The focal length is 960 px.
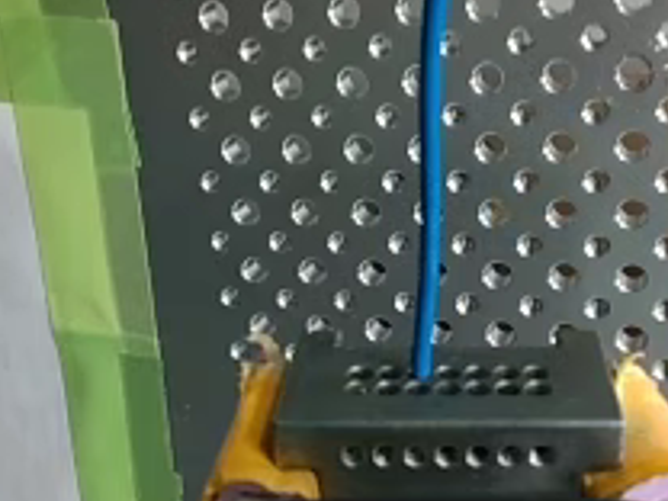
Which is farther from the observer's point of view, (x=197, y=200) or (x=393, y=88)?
(x=197, y=200)

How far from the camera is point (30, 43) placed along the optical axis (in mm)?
312

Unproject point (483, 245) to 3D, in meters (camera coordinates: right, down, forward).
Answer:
(0.045, -0.001, 0.288)

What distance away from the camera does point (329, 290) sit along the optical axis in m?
0.312

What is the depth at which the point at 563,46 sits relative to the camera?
260mm

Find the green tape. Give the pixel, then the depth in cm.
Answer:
[91, 255], 33.6 cm

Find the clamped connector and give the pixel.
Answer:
(448, 412)

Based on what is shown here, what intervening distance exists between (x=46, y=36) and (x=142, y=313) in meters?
0.094

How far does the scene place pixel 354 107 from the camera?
11.24 inches

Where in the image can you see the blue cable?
(438, 146)

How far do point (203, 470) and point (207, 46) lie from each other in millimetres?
155

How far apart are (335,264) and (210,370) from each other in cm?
6.5

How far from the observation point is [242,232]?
0.314 metres

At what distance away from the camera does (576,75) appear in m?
0.261

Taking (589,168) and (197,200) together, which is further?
(197,200)

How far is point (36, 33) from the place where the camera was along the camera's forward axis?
1.018ft

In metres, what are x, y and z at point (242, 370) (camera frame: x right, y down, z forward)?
(-0.031, 0.041, 0.335)

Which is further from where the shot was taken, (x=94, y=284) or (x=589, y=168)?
(x=94, y=284)

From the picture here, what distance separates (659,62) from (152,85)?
0.151m

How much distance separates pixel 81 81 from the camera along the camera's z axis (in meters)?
0.311
